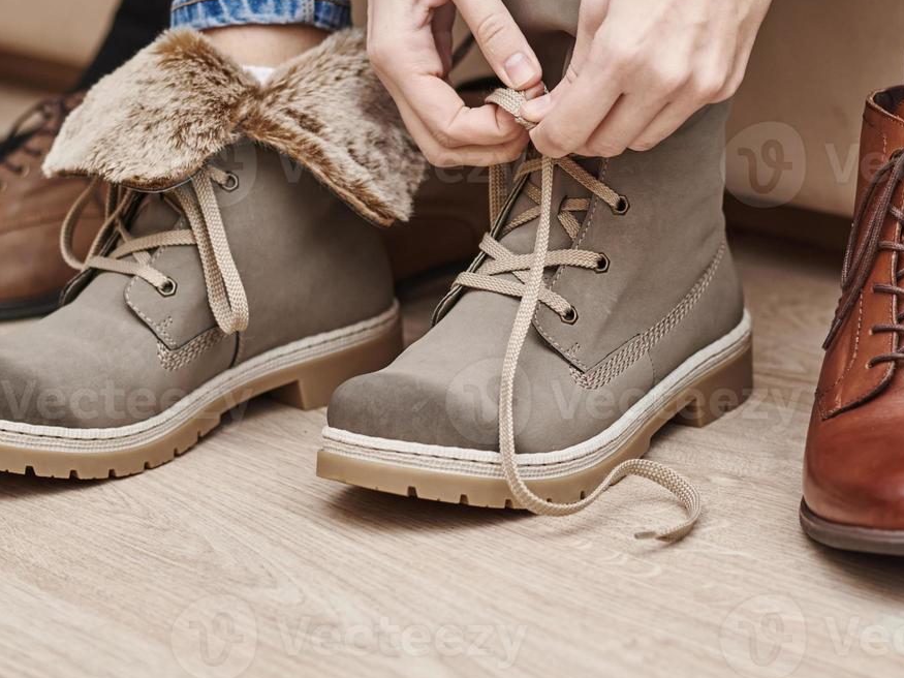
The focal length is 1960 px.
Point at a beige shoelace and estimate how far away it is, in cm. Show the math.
Position in the image: (558, 304)
Endpoints: (500, 89), (640, 537)
Apparent span = √((640 - 500)² + (537 - 89)²) = 469 px
Real span ≈ 21.7 cm
Distance from the camera = focal length × real span / apparent span = 1960 × 21.7 / 469 = 90.7 cm
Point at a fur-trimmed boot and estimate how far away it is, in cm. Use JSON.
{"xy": [562, 310], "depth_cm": 89.9}
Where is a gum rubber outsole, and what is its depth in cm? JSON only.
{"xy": [162, 434], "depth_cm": 92.4}
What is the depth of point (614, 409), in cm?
90.4
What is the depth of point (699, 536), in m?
0.857
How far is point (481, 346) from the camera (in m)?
0.887
